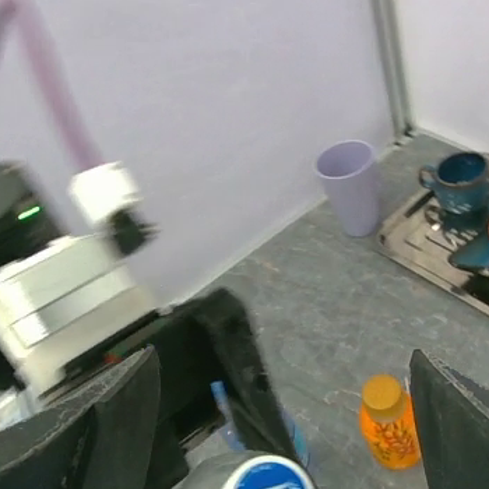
If the small orange bottle at [386, 411] and the lilac cup were towed in a line straight toward the camera, would the lilac cup be in front?
Answer: no
With 12 o'clock as straight ahead, which is closer to the direction of the lilac cup for a viewer at the camera looking where it looks: 3 o'clock or 9 o'clock?
Answer: 3 o'clock
Sliding the small orange bottle at [386, 411] straight sideways out of the frame, which way is the shorter trip, right or left?
Answer: right
To bring the camera into contact with one of the lilac cup or the small orange bottle at [386, 411], which needs less travel?
Answer: the small orange bottle
